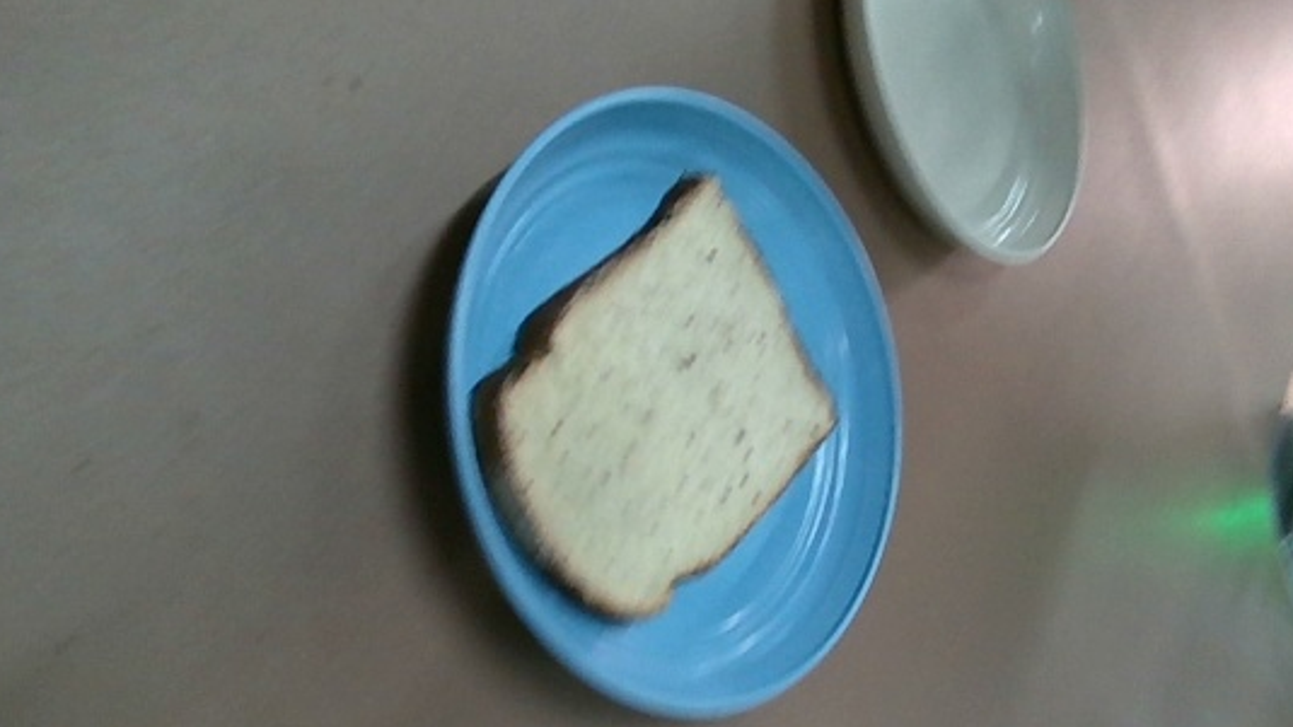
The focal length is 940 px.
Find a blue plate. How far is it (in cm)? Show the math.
Location: (740, 634)
Edges: (674, 90), (674, 716)
Apparent span = 716 - 90 = 626 px
Actual span: about 20.1 cm
Depth = focal length * actual span / apparent span = 940 * 20.1 / 626 = 30.2 cm
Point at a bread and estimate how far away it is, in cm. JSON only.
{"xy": [661, 404], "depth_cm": 30.0}
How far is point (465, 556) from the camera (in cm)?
27.3
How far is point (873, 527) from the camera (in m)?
0.360
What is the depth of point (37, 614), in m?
0.202
